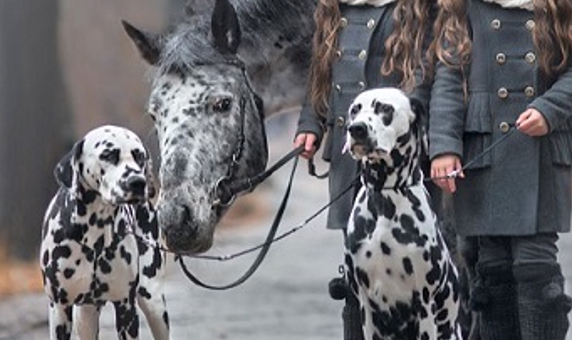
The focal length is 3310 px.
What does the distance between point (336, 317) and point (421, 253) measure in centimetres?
1092

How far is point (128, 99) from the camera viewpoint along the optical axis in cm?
5814

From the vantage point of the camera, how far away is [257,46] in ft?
45.0

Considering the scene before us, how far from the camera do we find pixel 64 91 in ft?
94.6

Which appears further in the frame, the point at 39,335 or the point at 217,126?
the point at 39,335

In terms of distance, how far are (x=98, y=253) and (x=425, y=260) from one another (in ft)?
3.88

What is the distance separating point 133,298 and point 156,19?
63869mm

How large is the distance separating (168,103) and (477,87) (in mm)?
1211

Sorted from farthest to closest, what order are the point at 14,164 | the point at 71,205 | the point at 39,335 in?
1. the point at 14,164
2. the point at 39,335
3. the point at 71,205

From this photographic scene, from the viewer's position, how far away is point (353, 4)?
1279 centimetres

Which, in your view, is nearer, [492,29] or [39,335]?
[492,29]

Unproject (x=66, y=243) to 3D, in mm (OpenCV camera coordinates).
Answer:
(-765, 257, 11574)

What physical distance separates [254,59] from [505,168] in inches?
67.6

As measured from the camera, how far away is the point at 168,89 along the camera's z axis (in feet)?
42.0

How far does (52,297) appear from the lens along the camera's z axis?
460 inches

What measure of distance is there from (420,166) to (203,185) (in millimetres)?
1139

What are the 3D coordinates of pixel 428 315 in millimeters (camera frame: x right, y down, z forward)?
(485, 496, 11270)

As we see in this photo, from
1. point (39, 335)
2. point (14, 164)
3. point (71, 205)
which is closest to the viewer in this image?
point (71, 205)

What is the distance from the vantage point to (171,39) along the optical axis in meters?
13.1

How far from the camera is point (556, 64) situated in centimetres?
1249

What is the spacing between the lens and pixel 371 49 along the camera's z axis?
12.7 metres

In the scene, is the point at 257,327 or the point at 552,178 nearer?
the point at 552,178

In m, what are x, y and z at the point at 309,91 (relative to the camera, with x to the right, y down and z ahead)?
(0.09, -0.31, 13.05)
